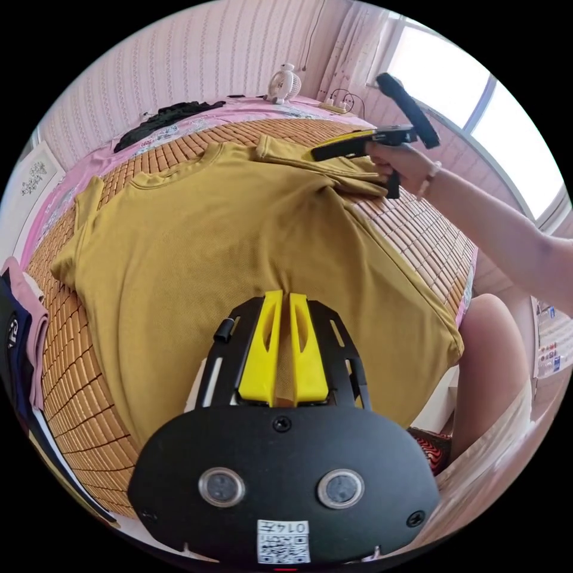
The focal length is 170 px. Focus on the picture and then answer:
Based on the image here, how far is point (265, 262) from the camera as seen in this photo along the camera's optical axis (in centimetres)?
22.6

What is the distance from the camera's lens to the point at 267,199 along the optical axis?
0.886 ft

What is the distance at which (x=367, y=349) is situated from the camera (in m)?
0.201

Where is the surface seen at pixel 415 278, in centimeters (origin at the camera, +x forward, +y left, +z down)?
(25.6, -23.2, -2.6)

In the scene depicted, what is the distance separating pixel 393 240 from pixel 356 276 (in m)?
0.152

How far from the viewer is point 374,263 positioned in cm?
25.1

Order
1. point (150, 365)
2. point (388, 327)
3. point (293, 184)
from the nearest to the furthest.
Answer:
point (150, 365) < point (388, 327) < point (293, 184)

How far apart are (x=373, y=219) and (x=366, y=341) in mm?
250

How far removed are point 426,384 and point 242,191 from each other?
0.461m

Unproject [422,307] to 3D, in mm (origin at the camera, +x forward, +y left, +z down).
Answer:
(237, -231, 25)

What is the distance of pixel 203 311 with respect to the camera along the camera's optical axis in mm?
195

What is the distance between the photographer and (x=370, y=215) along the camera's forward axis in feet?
1.015

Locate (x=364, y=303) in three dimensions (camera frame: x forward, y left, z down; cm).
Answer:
(22.4, -10.8, 1.5)

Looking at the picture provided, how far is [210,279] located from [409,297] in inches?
12.17

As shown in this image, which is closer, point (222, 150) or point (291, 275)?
point (291, 275)

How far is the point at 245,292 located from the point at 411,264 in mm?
314

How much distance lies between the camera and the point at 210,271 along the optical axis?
0.706 ft

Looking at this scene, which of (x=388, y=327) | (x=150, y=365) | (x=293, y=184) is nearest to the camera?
(x=150, y=365)

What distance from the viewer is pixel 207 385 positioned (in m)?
0.061

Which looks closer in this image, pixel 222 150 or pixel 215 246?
pixel 215 246

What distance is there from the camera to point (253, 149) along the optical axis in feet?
1.099

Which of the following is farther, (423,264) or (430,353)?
(423,264)

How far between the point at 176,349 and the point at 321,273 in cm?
21.4
